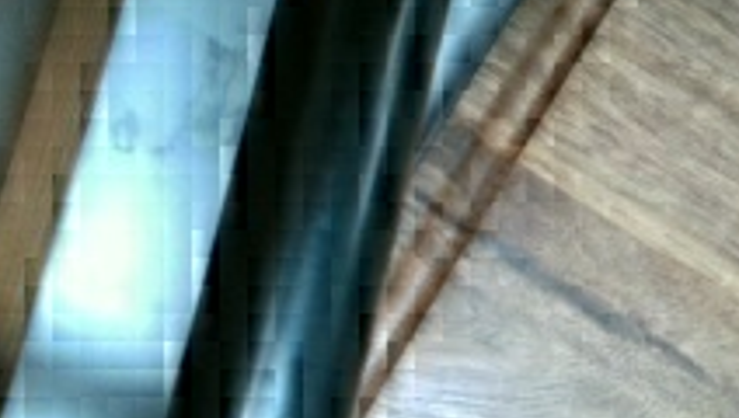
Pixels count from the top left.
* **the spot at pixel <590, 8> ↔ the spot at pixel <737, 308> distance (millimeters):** 62
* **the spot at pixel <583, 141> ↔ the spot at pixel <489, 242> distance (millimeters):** 26
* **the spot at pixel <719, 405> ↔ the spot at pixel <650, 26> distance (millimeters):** 72
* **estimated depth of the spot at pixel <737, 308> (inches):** 7.9
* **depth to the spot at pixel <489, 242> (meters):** 0.195
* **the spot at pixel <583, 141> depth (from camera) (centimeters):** 19.9
